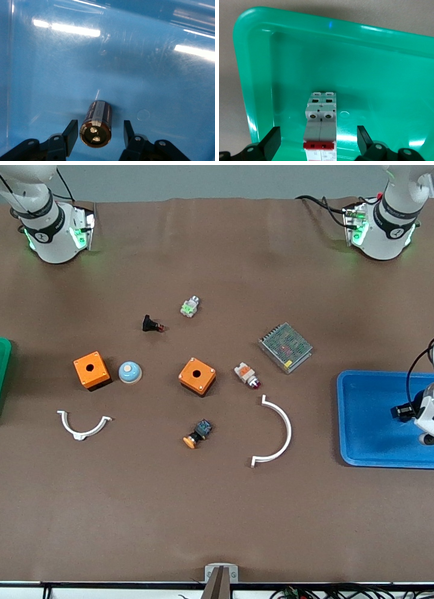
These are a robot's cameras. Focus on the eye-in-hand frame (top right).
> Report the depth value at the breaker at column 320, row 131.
Approx. 13.8 cm.
